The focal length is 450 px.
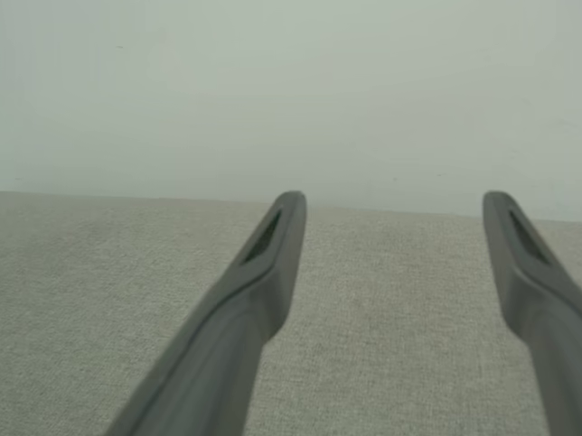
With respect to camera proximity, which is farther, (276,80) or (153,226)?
(276,80)

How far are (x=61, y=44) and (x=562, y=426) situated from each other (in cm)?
82.4

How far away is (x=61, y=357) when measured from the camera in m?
0.326

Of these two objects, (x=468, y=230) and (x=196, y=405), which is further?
(x=468, y=230)

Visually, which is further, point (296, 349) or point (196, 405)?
point (296, 349)

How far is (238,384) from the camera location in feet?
0.249

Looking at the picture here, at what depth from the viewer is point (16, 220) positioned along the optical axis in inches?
21.34

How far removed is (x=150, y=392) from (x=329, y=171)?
2.024 ft

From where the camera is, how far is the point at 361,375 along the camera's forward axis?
10.88 inches

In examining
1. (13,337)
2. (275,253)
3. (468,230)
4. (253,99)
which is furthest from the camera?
(253,99)

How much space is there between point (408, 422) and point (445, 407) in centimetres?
2.4

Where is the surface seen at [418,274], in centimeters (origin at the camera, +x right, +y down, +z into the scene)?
(10.5, 4.8, 35.8)

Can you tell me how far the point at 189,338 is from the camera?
0.077m

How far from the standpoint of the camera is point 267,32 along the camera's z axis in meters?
0.612

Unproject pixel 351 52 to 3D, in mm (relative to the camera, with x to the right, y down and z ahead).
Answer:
(80, -227, 586)

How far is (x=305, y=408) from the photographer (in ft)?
0.864

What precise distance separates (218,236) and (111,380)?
6.98 inches

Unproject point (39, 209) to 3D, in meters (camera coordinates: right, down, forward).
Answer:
(-0.284, -0.012, 0.571)

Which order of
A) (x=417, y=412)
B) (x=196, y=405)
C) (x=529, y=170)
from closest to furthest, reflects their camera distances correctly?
(x=196, y=405) < (x=417, y=412) < (x=529, y=170)

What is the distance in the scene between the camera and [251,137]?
0.691 metres

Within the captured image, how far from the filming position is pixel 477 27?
20.38 inches

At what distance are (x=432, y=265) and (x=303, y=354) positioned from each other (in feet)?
0.457

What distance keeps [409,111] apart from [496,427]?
0.453 metres
